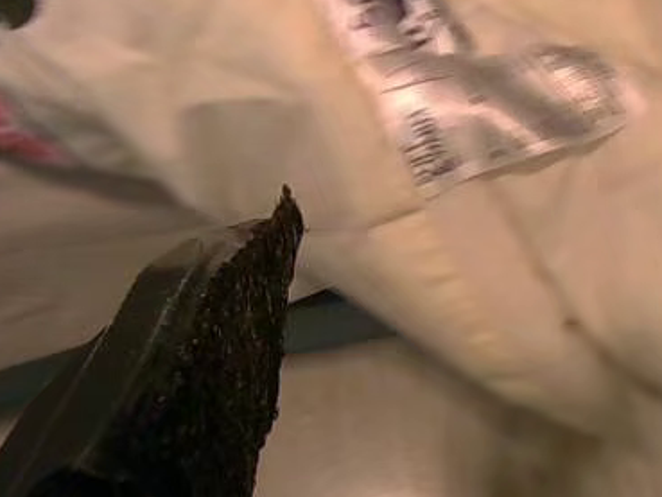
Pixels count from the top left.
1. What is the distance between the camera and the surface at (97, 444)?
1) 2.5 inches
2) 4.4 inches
1
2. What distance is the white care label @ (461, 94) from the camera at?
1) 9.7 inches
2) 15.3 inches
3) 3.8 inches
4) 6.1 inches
1
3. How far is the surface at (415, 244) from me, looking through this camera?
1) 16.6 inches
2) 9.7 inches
2
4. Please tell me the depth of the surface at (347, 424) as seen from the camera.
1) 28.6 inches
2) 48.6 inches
1
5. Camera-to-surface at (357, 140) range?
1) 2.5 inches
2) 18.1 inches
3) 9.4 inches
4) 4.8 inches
3
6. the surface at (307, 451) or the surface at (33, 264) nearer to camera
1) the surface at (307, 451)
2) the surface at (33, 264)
2
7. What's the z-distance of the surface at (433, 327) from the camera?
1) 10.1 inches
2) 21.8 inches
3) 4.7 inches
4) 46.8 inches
1
